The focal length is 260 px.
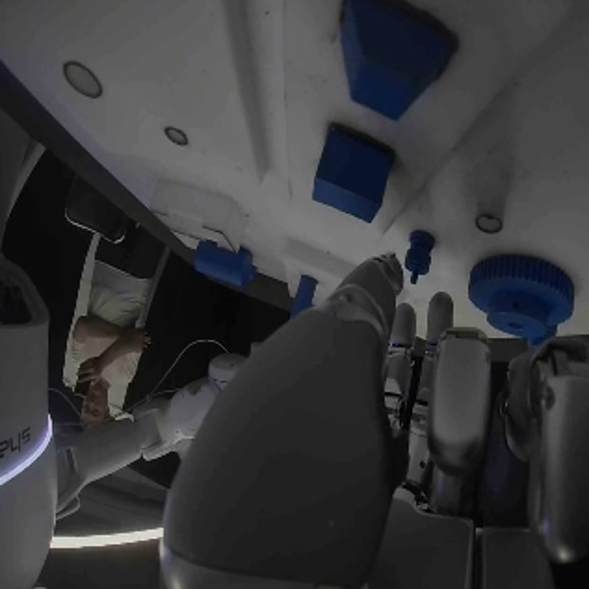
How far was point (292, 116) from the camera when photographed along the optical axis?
7.8 centimetres

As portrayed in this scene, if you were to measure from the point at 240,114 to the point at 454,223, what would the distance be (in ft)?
0.322

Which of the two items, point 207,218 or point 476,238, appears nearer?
point 476,238

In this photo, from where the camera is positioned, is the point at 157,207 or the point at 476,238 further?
the point at 157,207

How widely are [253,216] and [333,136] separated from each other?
12.6 cm

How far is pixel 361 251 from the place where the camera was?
17.2 cm

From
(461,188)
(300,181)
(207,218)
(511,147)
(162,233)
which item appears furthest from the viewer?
(162,233)

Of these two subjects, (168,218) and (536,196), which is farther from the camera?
(168,218)

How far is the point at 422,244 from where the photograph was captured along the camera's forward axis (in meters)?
0.120

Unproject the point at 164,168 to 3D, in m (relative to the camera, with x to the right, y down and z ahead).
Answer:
(-0.093, -0.072, 0.162)

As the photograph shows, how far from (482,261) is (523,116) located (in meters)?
0.082

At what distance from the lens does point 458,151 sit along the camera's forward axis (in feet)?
0.224

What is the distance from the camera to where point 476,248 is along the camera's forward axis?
106 millimetres

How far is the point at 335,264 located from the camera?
0.200 metres

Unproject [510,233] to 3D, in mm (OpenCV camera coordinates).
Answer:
(92, -26, 83)

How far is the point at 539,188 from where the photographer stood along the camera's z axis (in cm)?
5.7

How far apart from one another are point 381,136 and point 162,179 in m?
0.171

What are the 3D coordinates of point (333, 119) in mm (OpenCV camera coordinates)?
(11, -44, 73)

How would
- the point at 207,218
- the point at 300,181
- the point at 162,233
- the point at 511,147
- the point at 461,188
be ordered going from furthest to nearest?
the point at 162,233 → the point at 207,218 → the point at 300,181 → the point at 461,188 → the point at 511,147

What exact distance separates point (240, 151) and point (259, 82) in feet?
0.101

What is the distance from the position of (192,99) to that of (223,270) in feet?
0.648

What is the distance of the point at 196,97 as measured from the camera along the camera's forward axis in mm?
82

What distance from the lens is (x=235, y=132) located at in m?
0.096
